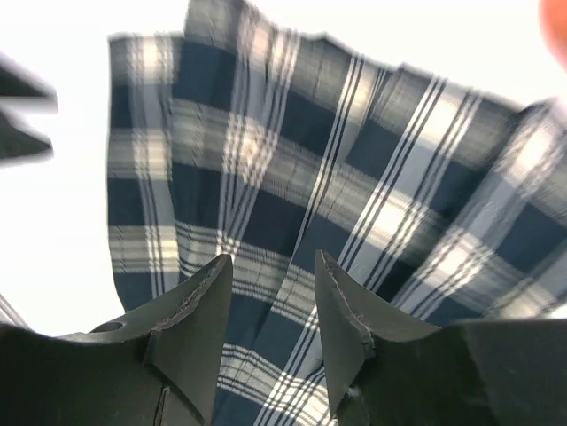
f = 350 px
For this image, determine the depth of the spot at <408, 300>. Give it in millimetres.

The camera is 276 mm from the spot at <408, 300>.

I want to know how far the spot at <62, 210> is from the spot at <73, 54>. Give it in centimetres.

About 15.7 cm.

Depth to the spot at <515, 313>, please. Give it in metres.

Roughly 0.277 m.

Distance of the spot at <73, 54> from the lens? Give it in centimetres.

Roughly 34.2 cm from the viewpoint.

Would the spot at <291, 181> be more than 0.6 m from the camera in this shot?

No

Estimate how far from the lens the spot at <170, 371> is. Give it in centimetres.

Roughly 6.8 cm from the viewpoint.

